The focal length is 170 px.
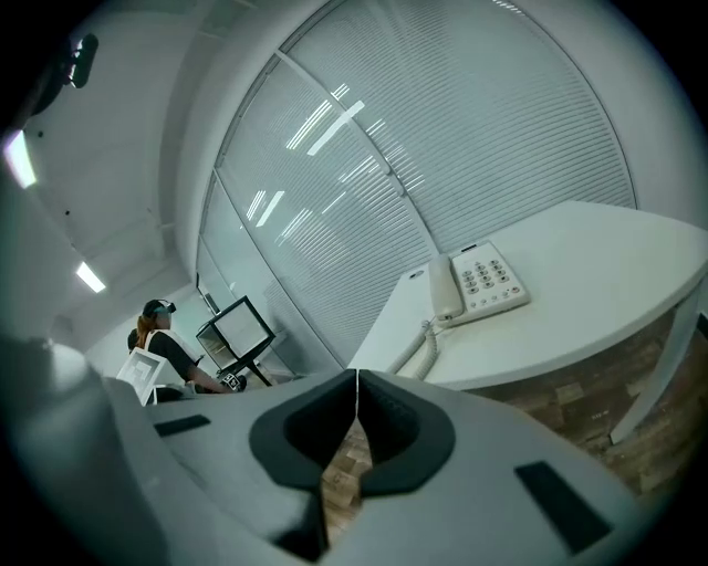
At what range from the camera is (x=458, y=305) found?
0.26 m

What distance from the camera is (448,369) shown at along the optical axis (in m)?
0.20

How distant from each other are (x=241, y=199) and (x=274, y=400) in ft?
5.07

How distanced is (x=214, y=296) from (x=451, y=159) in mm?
3630

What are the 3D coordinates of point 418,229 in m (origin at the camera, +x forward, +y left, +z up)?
(0.670, -0.267, 0.236)

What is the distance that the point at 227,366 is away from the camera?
4.119 ft

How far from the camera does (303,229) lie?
37.85 inches

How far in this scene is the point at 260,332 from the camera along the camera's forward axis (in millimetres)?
1362

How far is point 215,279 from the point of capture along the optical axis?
81.69 inches

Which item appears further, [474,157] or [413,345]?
[474,157]

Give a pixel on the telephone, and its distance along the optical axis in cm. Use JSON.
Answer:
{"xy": [478, 284], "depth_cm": 27.1}

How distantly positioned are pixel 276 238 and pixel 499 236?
126.3 centimetres

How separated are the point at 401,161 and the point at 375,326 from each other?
654mm

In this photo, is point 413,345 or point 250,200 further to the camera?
point 250,200

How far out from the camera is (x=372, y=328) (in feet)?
1.49

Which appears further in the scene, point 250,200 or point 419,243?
point 250,200

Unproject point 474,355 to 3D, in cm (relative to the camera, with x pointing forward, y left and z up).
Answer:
(19.6, -16.6, -10.0)

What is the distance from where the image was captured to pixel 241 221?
119.9 centimetres
